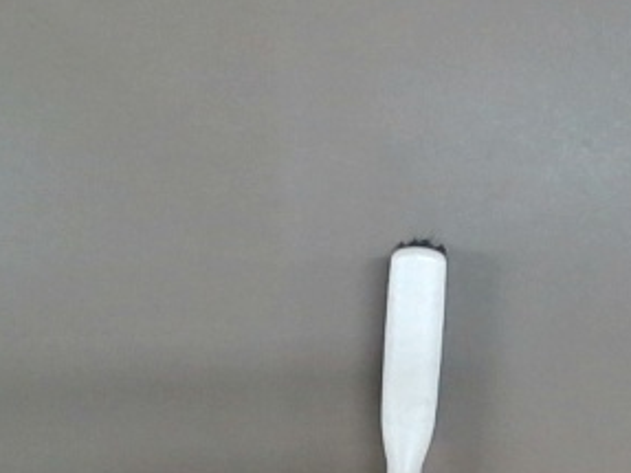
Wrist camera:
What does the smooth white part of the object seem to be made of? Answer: It seems to be made of plastic.
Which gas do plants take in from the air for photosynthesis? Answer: carbon dioxide
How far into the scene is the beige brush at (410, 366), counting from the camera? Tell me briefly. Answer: Looking through the camera, the beige brush at (410, 366) is about 57.3 centimeters away.
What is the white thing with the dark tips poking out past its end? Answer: a brush
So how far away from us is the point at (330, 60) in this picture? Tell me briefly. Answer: In this image, the depth of the point at (330, 60) is roughly 63.1 centimeters.
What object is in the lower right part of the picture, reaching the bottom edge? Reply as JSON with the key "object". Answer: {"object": "brush"}
